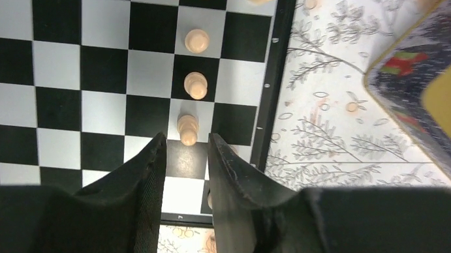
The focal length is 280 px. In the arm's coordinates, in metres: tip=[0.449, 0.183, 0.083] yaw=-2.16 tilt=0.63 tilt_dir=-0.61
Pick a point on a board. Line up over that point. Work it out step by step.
Board: at (85, 12)
Where the gripper would land: (187, 110)
Error right in the picture ≈ -0.067 m
Error up in the picture ≈ 0.068 m
Picture right, in the arm's axes = (cos(yaw), sin(yaw)) = (cos(-2.16), sin(-2.16)) = (-0.556, -0.831)
Picture up, in the arm's axes = (-sin(yaw), cos(yaw)) = (0.831, -0.556)
Move = error right × picture right + error up × picture up = -0.067 × (-0.556, -0.831) + 0.068 × (0.831, -0.556) = (0.094, 0.018) m
Target = tip + move = (0.449, 0.183) + (0.094, 0.018) = (0.543, 0.201) m
Distance to move = √(0.094² + 0.018²) = 0.096 m
Lined up already (within 0.02 m)? 0.096 ≥ 0.02, so no
